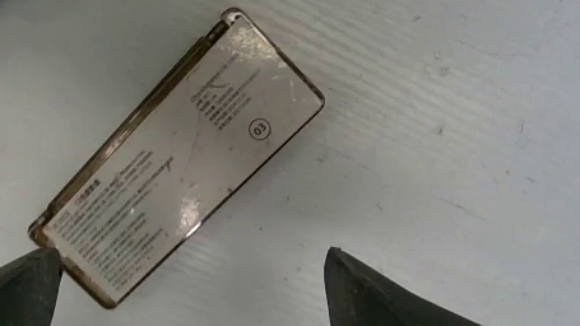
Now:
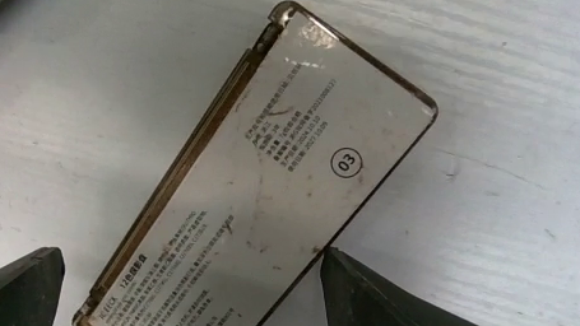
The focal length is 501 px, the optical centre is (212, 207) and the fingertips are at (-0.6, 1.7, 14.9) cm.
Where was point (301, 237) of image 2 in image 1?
[220, 179]
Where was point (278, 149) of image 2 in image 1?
[213, 112]
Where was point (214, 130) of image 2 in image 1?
[168, 92]
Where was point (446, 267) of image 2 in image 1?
[312, 225]
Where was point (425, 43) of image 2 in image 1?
[312, 67]
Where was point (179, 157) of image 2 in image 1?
[137, 109]
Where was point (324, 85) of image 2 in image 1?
[252, 72]
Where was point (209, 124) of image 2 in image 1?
[165, 87]
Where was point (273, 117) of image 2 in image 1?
[213, 89]
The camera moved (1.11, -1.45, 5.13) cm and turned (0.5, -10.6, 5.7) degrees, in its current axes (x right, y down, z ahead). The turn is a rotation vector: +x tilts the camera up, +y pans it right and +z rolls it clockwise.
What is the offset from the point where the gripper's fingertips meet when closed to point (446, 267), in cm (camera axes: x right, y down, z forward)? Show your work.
In image 1: (312, 225)
Lens distortion: small
With the camera's turn undone = (312, 225) rotated by (-0.5, 10.6, -5.7) degrees = (415, 215)
Parallax in y = 215 - 267 = -52 px
Pixels from centre = 215 - 207 = 8 px
Depth = (focal length * move down - pixels from centre * move ahead) / parallax = (501 * (-1.45) - 8 * 5.13) / (-52) = (-726.45 - 41.04) / (-52) = -767.49 / (-52) = 14.8 cm
Right of the camera = (x - centre x) * depth / focal length = (446 - 212) * 14.8 / 501 = 6.9 cm
Down from the camera = (y - centre y) * depth / focal length = (267 - 207) * 14.8 / 501 = 1.8 cm
From the fingertips = (right, down, depth) - fingertips = (6.9, 1.8, 14.8) - (-0.6, 1.7, 14.9) = (7.5, 0.1, -0.1) cm
Between the fingers? no
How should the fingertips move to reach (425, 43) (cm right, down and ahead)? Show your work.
In image 1: (312, 67)
Lens distortion: small
With the camera's turn undone = (312, 67) rotated by (-0.5, 10.6, -5.7) degrees = (397, 50)
Parallax in x = 397 - 425 = -28 px
Pixels from centre = 397 - 212 = 185 px
Depth = (focal length * move right - pixels from centre * move ahead) / parallax = (501 * 1.11 - 185 * 5.13) / (-28) = (556.11 - 949.05) / (-28) = -392.94 / (-28) = 14.0 cm
Right of the camera = (x - centre x) * depth / focal length = (425 - 212) * 14.0 / 501 = 6.0 cm
Down from the camera = (y - centre y) * depth / focal length = (43 - 207) * 14.0 / 501 = -4.6 cm
From the fingertips = (right, down, depth) - fingertips = (6.0, -4.6, 14.0) - (-0.6, 1.7, 14.9) = (6.6, -6.3, -0.9) cm
Between the fingers? no
